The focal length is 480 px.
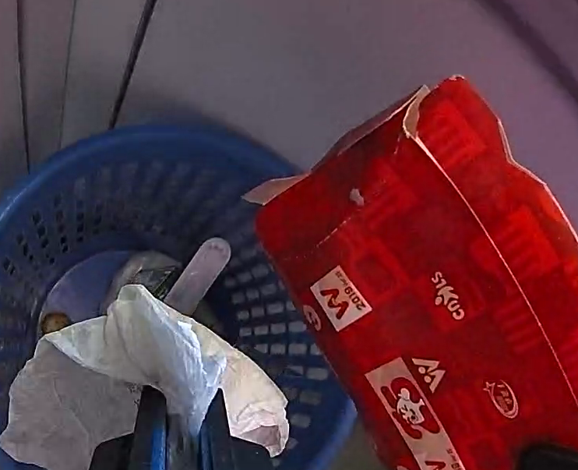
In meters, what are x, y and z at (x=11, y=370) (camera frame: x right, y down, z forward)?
(-0.190, 0.093, 0.284)

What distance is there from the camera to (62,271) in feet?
1.33

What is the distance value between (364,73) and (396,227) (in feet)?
0.37

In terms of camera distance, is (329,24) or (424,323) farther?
(329,24)

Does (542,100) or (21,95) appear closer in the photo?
(542,100)

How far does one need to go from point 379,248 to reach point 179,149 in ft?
0.60

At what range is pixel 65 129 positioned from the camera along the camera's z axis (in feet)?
1.21

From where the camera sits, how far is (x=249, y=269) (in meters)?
0.40

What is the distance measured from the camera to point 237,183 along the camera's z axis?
318mm

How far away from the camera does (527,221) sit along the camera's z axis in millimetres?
116

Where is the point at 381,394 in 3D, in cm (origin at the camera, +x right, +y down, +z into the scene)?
(3.1, 5.0, 14.9)

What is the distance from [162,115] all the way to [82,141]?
0.228 feet

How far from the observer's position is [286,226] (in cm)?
15.3

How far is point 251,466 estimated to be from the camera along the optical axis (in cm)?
8.5

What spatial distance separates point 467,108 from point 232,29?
144 millimetres

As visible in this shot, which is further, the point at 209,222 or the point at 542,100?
the point at 209,222

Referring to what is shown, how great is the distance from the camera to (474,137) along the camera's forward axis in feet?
0.39

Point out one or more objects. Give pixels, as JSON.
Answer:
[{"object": "perforated blue plastic basket", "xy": [51, 256]}]
